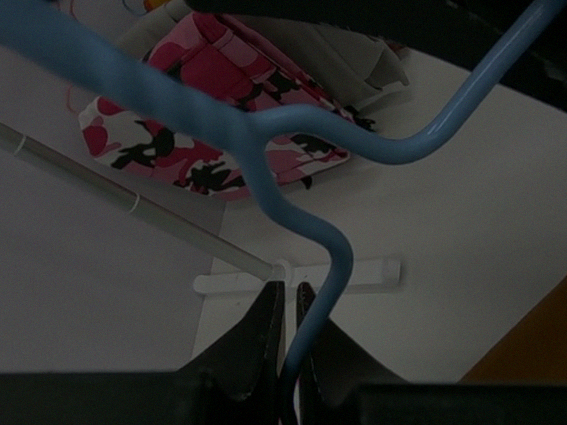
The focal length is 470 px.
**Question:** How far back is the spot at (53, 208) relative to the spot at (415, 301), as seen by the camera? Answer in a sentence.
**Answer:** Relative to the camera, the spot at (53, 208) is deeper than the spot at (415, 301) by 107 mm.

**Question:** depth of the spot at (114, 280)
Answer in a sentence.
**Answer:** Measured from the camera, the spot at (114, 280) is 654 mm away.

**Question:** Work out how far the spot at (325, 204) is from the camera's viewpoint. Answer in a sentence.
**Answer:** The spot at (325, 204) lies at roughly 652 mm from the camera.

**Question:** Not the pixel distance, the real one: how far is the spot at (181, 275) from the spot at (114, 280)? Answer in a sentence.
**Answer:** Between the spot at (181, 275) and the spot at (114, 280), the distance is 112 mm.

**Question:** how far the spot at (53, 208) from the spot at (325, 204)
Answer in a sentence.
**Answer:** In the real scene, the spot at (53, 208) and the spot at (325, 204) are separated by 363 mm, point to point.

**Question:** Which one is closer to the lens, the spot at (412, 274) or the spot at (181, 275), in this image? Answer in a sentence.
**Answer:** Comparing the spot at (412, 274) and the spot at (181, 275), the smaller distance from the camera belongs to the spot at (412, 274).

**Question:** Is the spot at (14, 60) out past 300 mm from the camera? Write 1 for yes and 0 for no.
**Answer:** 1

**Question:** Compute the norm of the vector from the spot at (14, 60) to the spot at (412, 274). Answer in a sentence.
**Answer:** The estimated distance from the spot at (412, 274) to the spot at (14, 60) is 558 mm.

